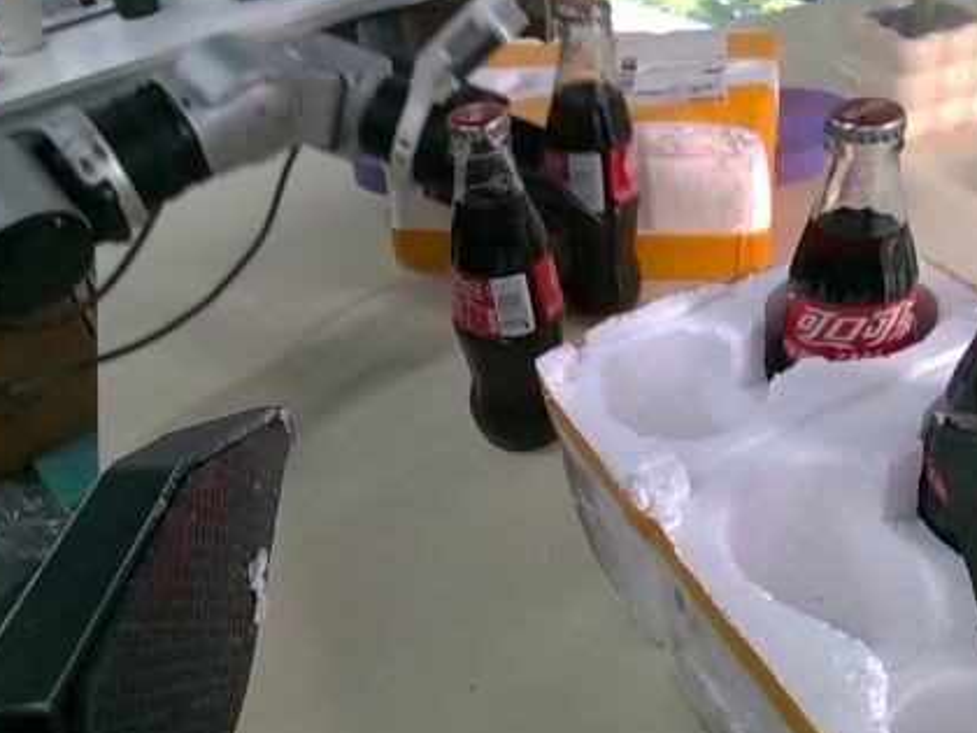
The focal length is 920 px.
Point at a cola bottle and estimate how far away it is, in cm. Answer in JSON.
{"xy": [505, 285], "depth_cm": 41.4}
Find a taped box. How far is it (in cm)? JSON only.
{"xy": [745, 499], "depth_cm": 31.0}
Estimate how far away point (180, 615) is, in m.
0.07
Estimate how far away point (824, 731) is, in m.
0.23
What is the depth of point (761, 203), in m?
0.54
